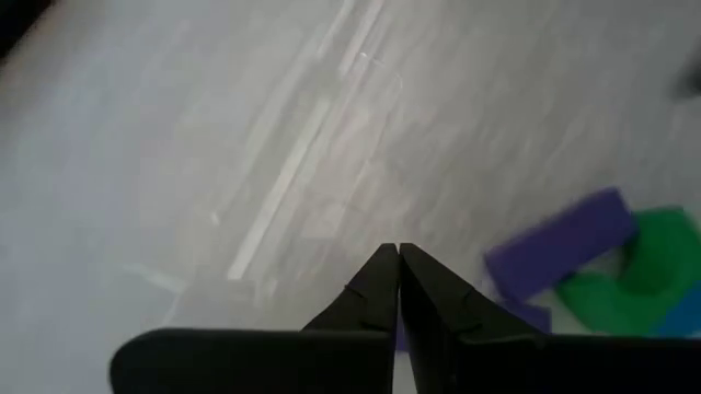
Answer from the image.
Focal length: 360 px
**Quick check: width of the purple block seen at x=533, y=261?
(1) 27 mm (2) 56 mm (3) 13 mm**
(1)

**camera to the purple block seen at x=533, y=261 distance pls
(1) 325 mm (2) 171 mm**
(2)

